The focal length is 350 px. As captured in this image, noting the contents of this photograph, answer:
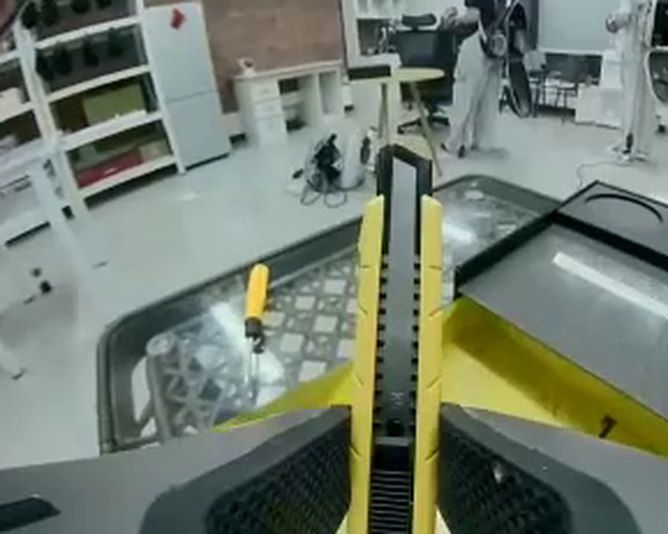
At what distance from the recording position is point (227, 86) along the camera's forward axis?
356.8 centimetres

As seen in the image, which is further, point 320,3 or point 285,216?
point 320,3

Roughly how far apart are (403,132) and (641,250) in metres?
3.316

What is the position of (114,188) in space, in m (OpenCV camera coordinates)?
(-2.183, -0.732, 3.195)

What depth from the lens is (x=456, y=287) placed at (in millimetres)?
252

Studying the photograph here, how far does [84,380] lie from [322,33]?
431.6cm

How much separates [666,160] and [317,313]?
10.220ft

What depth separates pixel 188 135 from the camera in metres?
3.098

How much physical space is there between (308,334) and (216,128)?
339.6 cm

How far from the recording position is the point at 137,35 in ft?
8.171

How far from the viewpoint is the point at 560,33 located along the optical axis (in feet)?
10.305

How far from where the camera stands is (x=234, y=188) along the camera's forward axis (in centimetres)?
262.7

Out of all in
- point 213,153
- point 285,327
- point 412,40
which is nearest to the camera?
point 285,327

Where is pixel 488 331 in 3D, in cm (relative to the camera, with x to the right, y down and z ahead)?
(12.6, 5.5, 26.8)

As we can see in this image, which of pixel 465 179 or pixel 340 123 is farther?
pixel 340 123

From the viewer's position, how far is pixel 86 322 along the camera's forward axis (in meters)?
1.551

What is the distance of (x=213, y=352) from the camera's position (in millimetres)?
344

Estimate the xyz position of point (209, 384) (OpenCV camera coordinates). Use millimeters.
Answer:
(-116, 108, 314)

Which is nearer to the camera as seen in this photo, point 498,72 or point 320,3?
point 498,72

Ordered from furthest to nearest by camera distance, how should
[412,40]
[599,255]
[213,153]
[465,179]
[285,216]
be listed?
[213,153], [412,40], [285,216], [465,179], [599,255]

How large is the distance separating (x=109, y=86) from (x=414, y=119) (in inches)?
113.51

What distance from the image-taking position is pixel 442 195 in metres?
0.531

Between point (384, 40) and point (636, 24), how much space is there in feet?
10.450
